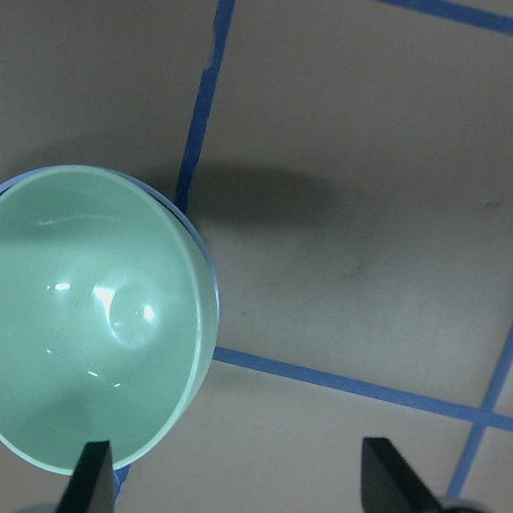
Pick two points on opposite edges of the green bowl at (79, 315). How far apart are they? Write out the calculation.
Actual span ≈ 15.1 cm
Edge pixels: (24, 174), (144, 455)
Apparent span = √((144 − 24)² + (455 − 174)²) = 306 px
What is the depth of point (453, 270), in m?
0.340
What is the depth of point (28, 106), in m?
0.327
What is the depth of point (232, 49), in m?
0.318
